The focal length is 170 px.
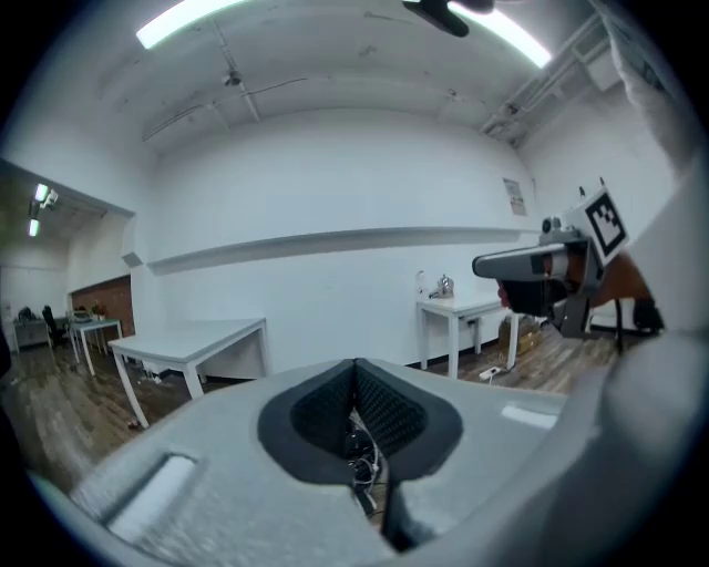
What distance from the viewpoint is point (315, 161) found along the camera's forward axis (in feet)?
4.780

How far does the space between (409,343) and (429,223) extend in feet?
4.154

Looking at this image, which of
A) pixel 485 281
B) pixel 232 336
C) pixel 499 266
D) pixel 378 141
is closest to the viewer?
pixel 499 266

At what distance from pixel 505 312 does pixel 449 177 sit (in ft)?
6.188

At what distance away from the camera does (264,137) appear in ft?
4.610

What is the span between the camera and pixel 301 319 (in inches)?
61.88

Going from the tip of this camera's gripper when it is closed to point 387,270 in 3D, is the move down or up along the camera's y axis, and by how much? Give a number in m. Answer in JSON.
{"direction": "up", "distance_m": 0.142}

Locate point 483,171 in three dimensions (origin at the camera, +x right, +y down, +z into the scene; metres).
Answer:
(1.715, -1.442, 1.654)

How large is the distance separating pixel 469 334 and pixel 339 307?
5.140ft

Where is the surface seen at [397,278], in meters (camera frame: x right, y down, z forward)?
(0.433, -0.011, 1.656)

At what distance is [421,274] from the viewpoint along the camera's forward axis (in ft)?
5.480

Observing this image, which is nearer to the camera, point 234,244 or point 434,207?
point 234,244

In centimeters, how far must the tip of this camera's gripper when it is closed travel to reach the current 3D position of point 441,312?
134.6

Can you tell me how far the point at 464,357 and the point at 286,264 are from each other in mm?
2246

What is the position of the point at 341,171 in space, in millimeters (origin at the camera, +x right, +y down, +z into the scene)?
(-123, -1073, 1480)

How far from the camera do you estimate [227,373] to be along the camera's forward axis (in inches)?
58.21

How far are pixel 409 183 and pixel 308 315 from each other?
168.3 cm

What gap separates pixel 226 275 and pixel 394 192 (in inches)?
75.95

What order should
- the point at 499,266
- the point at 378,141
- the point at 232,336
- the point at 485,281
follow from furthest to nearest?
the point at 485,281
the point at 378,141
the point at 232,336
the point at 499,266

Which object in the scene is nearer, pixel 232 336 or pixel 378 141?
pixel 232 336

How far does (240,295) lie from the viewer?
152.1cm

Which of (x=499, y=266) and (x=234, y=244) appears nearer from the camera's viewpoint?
(x=499, y=266)

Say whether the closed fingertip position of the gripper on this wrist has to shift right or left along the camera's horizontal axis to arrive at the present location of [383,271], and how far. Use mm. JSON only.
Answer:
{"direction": "right", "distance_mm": 287}

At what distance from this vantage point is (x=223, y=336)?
934 mm

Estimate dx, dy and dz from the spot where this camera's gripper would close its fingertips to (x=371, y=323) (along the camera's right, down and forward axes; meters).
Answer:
(0.166, 0.390, 1.516)

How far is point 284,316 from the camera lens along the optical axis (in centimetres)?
155.8

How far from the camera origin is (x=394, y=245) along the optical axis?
65.52 inches
